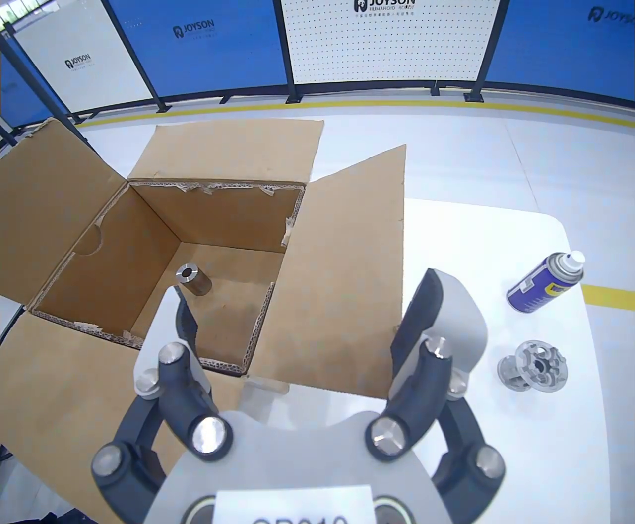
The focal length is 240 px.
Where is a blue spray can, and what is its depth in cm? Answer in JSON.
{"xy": [558, 272], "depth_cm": 26.0}
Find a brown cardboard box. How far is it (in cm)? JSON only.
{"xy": [300, 261], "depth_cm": 23.3}
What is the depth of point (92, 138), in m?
2.301
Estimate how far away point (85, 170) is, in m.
0.327
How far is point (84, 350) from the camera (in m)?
0.219
